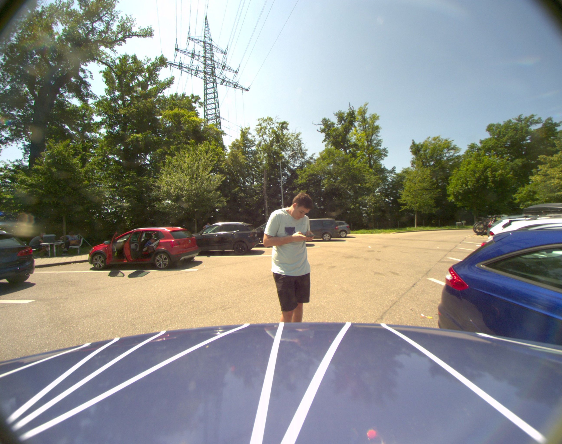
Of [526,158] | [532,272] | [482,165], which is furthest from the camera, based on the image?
[526,158]

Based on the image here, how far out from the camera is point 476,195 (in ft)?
80.0

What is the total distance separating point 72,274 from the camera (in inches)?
282

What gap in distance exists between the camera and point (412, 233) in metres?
20.8

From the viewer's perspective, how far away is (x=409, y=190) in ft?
85.8

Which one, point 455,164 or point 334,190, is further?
point 455,164

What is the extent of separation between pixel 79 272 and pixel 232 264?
5733mm

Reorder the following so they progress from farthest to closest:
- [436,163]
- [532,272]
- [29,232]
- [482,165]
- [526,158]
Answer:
[526,158]
[436,163]
[482,165]
[29,232]
[532,272]

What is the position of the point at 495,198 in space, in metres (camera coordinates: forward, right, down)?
(23.24, 25.08, -3.05)

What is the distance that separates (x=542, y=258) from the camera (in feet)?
4.41

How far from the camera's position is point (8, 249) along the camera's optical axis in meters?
5.28

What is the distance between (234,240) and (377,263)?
623 cm

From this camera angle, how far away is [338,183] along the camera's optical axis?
2717 centimetres

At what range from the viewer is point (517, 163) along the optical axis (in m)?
43.4

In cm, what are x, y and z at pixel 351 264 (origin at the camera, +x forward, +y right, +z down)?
(743, 262, 150)

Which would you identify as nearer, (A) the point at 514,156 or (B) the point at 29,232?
(B) the point at 29,232

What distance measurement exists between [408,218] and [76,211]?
143 ft

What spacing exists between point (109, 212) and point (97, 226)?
66.6 inches

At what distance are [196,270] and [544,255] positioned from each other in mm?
7800

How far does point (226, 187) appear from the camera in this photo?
79.2ft

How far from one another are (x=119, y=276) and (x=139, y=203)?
1769 cm

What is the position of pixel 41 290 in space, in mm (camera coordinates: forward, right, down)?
(5427, -6625, 1828)

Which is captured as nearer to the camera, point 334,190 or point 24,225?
point 24,225
